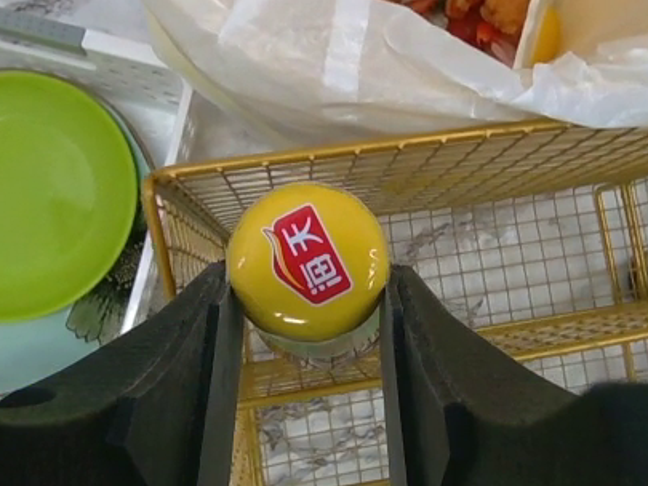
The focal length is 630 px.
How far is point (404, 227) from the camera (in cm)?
41.8
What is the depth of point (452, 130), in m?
0.184
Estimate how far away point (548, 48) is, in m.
0.360
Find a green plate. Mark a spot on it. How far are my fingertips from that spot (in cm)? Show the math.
Where the fingertips would meet: pixel (312, 279), depth ≈ 14.9 cm
Green plate: pixel (7, 207), depth ≈ 38.4 cm
Forward = object depth - fingertip depth = 38.4 - 14.9 = 23.5 cm
Right of the fingertips ≈ -19.9 cm
Down from the fingertips ≈ -1.4 cm
Straight-line distance = √(forward² + right² + down²) = √(23.5² + (-19.9)² + (-1.4)²) = 30.8 cm
